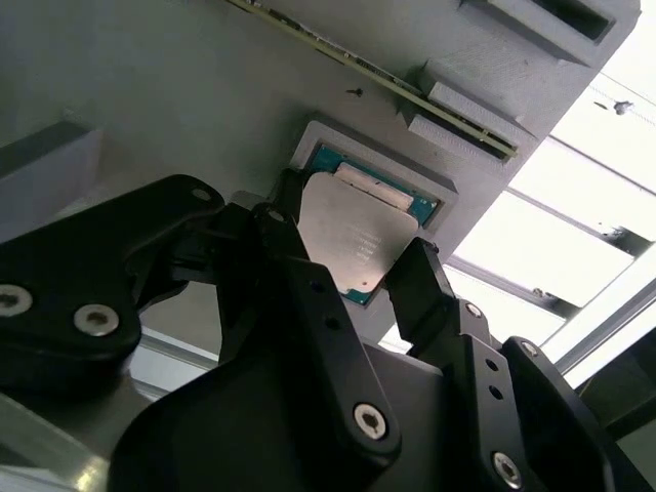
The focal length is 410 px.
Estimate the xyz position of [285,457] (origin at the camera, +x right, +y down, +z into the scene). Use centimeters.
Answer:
(-0.6, 3.3, 6.2)

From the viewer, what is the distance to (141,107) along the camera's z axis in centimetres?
14.2

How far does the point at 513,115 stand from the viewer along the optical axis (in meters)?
0.134

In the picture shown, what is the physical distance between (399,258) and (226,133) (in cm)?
7.9

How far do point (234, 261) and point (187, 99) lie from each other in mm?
67

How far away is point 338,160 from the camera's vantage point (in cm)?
13.6

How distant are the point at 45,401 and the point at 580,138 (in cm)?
17.0

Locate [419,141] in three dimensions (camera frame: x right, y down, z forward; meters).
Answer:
(0.032, -0.035, 0.141)

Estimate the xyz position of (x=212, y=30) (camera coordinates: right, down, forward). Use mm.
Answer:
(-36, -68, 128)

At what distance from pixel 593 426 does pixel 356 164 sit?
3.81 inches

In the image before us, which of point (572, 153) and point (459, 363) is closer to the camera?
point (459, 363)

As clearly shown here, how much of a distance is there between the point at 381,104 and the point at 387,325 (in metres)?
0.100

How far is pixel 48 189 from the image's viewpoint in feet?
0.440

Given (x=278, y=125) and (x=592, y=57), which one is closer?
(x=592, y=57)

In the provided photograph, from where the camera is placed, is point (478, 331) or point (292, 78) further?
point (292, 78)

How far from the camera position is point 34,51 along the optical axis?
135 mm

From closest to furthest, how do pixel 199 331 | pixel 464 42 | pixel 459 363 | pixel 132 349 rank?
pixel 132 349, pixel 459 363, pixel 464 42, pixel 199 331

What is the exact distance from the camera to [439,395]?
0.087 m

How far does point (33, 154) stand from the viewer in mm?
124

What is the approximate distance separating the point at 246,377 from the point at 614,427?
1.896 metres

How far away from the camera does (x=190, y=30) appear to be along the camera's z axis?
0.128 metres

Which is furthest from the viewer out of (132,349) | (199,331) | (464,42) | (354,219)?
(199,331)

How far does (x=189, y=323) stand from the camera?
0.196 meters
